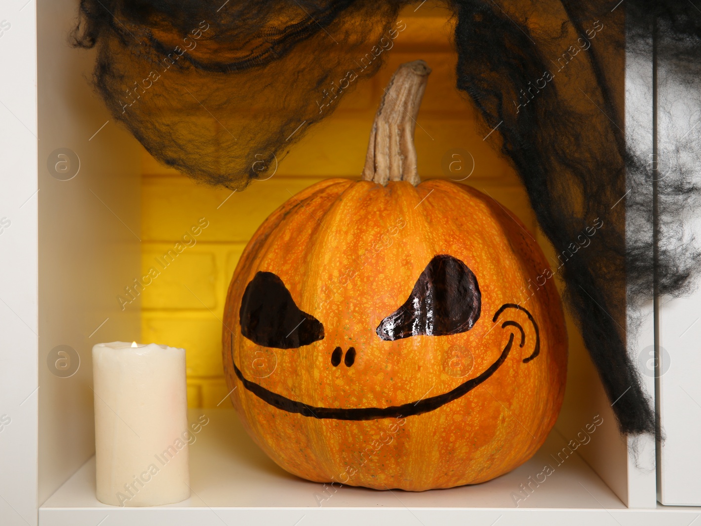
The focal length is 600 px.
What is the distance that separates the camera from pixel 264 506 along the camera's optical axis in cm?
60

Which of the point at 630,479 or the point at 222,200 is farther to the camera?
the point at 222,200

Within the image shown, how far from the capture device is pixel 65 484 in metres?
0.67

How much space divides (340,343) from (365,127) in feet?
1.71

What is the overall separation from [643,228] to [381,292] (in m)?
0.26

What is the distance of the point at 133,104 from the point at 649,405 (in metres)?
0.61

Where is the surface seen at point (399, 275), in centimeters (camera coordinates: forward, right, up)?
(61, 5, -1)

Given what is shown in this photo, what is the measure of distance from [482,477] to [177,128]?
0.51m

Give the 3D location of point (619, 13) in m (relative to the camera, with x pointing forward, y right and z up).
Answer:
(0.56, 0.25, 0.23)

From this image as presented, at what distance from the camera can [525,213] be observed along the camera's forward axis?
102 centimetres

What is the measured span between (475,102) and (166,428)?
0.44 metres

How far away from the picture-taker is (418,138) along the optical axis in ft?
3.30

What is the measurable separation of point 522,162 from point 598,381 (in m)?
0.27

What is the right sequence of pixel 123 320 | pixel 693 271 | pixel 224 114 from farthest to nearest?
pixel 123 320
pixel 224 114
pixel 693 271

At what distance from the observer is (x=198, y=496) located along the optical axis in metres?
0.63

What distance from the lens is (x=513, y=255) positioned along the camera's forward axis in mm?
672

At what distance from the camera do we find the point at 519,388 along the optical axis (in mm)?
629

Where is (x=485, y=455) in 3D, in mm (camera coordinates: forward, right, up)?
(633, 143, -202)

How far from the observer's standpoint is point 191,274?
1020mm

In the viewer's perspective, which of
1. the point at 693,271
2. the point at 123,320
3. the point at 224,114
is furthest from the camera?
the point at 123,320

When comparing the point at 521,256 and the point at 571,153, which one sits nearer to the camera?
the point at 571,153

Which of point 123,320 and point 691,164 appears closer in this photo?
point 691,164

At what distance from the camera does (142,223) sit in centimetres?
101
